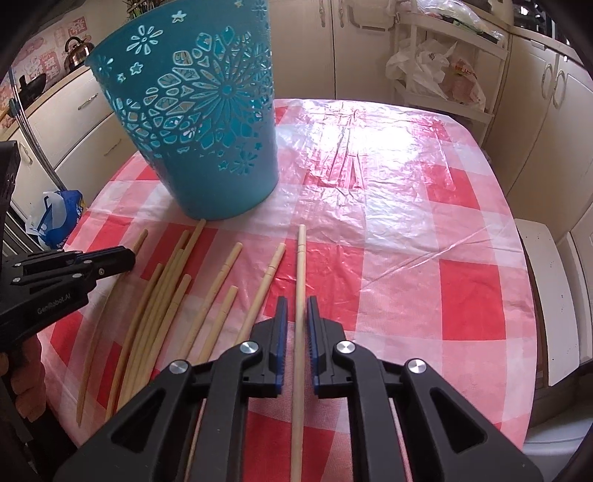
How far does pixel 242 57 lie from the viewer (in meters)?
0.085

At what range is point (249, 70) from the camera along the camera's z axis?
9.5cm

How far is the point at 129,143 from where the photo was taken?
966 mm

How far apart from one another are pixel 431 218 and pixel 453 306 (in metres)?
0.072

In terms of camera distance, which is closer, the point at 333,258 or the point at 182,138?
the point at 182,138

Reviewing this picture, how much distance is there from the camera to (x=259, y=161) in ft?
0.497

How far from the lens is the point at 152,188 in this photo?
0.214 m

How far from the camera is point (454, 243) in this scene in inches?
5.53

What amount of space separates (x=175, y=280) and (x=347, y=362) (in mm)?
131

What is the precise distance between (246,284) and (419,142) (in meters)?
0.234

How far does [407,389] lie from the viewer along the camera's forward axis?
0.057m

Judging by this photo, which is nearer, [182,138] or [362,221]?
[182,138]

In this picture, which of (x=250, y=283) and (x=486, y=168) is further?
(x=486, y=168)

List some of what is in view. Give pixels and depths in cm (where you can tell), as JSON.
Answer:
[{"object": "white stool", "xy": [549, 297]}, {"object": "basket", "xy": [208, 126], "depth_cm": 10.7}]

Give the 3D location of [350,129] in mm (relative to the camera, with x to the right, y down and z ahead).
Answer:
(60, -137, 233)

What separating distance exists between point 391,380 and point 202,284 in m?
0.128

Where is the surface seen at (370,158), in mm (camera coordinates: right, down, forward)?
(70, -87, 201)

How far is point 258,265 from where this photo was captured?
0.149 meters
